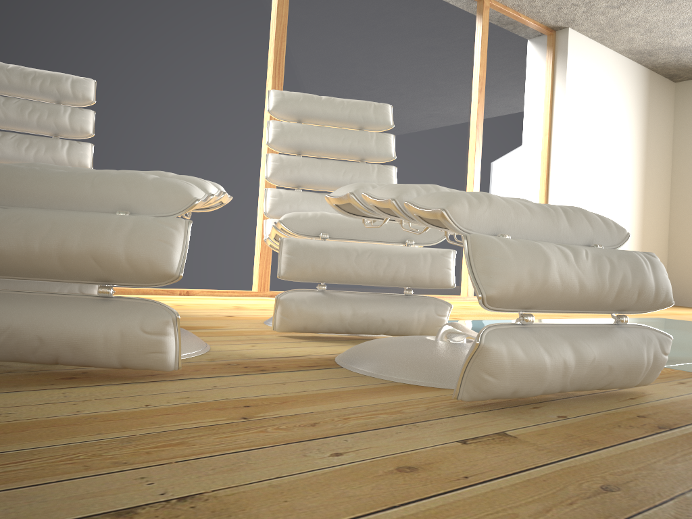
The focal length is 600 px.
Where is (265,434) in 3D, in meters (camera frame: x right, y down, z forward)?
(-0.11, 0.26, 0.80)

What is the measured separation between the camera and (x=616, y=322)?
1.22 meters

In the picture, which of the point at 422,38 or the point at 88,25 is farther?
the point at 422,38

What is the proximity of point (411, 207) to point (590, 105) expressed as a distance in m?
5.04

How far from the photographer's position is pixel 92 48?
3.00m

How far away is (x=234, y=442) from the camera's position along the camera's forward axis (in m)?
0.76

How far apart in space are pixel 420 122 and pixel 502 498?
3.97 meters

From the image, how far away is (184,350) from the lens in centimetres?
137

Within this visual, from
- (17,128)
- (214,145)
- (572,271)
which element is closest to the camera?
(572,271)

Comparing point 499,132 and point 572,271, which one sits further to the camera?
point 499,132

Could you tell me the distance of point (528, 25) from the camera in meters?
5.20

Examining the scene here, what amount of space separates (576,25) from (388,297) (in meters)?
4.40

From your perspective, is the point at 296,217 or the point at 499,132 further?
the point at 499,132

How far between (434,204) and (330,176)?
1392 millimetres

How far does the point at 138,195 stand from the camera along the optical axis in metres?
1.19

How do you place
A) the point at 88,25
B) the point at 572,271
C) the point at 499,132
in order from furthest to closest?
the point at 499,132, the point at 88,25, the point at 572,271

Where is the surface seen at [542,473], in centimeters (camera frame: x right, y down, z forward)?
(23, 28, 72)

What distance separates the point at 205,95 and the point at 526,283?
2744 millimetres

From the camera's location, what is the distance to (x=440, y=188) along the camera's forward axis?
4.30 ft

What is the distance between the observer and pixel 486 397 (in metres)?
1.02

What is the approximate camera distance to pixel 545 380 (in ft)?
3.42

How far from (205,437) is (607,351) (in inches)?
30.4

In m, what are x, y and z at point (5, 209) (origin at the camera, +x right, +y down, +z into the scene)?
(-0.63, -0.06, 1.10)
